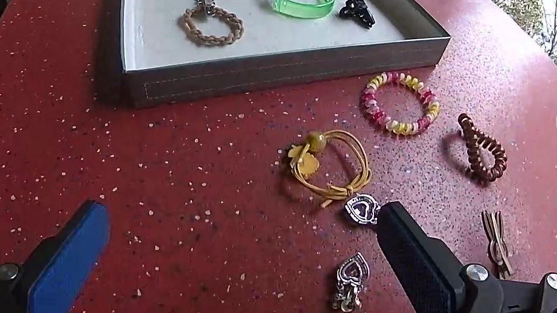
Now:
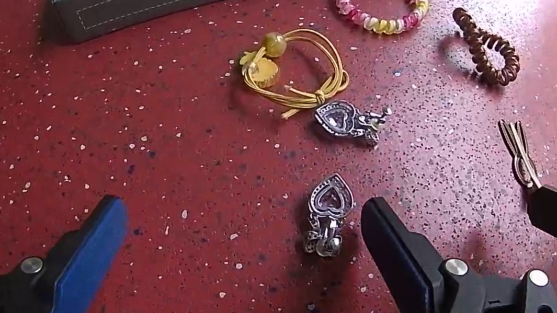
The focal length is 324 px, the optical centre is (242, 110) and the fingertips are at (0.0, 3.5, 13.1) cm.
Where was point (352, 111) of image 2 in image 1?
[372, 203]
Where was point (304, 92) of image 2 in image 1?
[338, 187]
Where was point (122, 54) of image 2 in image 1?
[182, 129]
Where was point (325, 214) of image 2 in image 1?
[348, 282]
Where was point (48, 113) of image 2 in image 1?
[113, 174]
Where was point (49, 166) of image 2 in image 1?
[118, 225]
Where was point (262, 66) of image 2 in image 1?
[307, 160]
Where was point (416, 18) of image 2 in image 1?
[428, 121]
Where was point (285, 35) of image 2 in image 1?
[325, 133]
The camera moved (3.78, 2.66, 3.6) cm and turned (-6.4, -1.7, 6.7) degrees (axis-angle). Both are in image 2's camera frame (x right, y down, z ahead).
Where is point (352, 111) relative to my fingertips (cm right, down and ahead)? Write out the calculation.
Same point in image 1: (372, 203)
Lens distortion: too large to triangulate
Depth ≈ 14.5 cm
Right of the camera ≈ 5.1 cm
Down from the camera ≈ 0.0 cm
From the fingertips = (right, down, depth) − fingertips = (5.1, 0.0, 14.5) − (0.0, 3.5, 13.1) = (5.1, -3.5, 1.4) cm
Would the fingertips close on that exact spot? no
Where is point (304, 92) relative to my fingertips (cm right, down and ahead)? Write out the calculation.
Same point in image 1: (338, 187)
Lens distortion: too large to triangulate
Depth ≈ 14.7 cm
Right of the camera = (x − centre x) × depth ÷ focal length = (304 − 242) × 14.7 ÷ 324 = 2.8 cm
Down from the camera = (y − centre y) × depth ÷ focal length = (92 − 110) × 14.7 ÷ 324 = -0.8 cm
From the fingertips = (right, down, depth) − fingertips = (2.8, -0.8, 14.7) − (0.0, 3.5, 13.1) = (2.8, -4.3, 1.6) cm
Would the fingertips close on that exact spot? no
